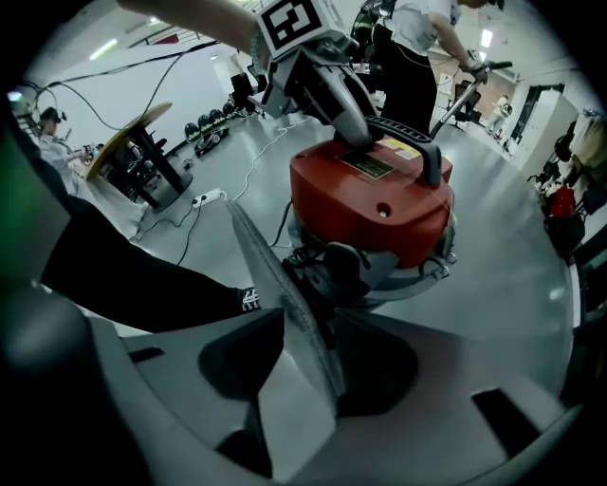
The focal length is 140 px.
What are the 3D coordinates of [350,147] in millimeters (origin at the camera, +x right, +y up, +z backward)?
(62, 125, -169)

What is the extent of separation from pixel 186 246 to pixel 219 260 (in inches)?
12.94

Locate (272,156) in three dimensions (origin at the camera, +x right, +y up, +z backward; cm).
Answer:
(-26.9, 71.1, -110.0)

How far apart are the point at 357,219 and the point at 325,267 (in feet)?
0.168

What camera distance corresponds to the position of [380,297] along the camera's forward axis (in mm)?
173

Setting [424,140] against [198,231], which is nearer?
[424,140]

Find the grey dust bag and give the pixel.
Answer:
(281, 293)

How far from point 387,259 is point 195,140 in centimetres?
408.2

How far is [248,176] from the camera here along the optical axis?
0.995 m

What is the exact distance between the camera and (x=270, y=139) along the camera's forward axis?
133.7 cm

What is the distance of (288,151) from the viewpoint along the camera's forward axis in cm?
110.1

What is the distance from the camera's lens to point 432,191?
4.51 inches

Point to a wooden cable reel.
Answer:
[142, 152]

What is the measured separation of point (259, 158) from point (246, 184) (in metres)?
0.375

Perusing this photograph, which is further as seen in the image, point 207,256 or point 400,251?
point 207,256

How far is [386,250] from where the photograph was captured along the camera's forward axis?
12.7 centimetres

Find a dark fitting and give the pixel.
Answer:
(337,271)

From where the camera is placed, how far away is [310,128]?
134.0 cm

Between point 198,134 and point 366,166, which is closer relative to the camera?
point 366,166

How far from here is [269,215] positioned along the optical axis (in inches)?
29.30
